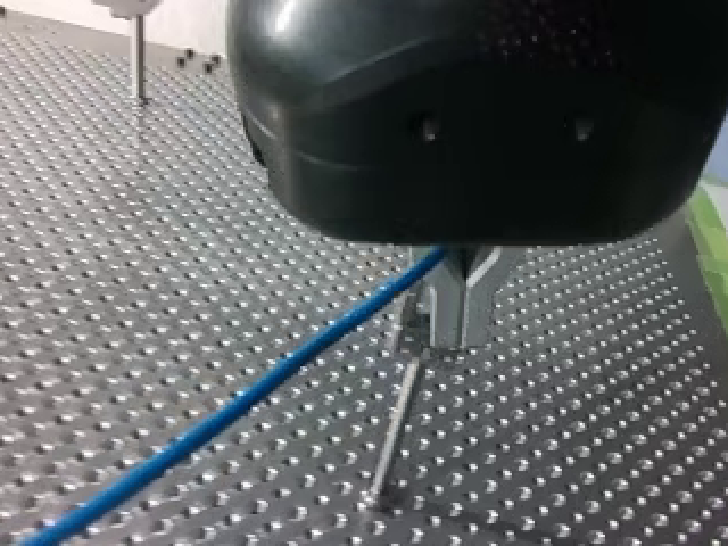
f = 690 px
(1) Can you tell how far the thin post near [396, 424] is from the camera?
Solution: 32.5 cm
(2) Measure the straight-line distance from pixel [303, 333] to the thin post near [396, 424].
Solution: 14.6 cm
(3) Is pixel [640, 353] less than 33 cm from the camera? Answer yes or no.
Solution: no
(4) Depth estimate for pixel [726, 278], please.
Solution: 61.5 cm
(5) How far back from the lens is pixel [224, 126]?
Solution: 68.2 cm
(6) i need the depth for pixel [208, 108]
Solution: 70.7 cm
